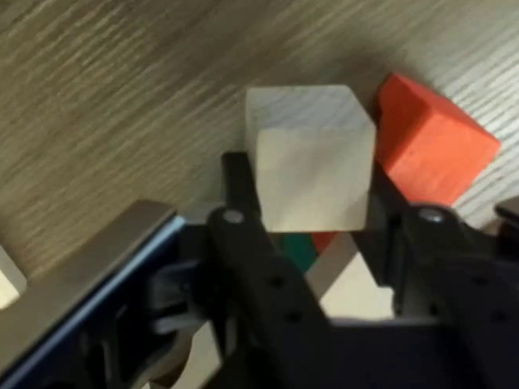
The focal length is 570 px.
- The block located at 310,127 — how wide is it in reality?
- Around 3.1 cm
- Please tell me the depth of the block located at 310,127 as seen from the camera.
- Around 14.1 cm
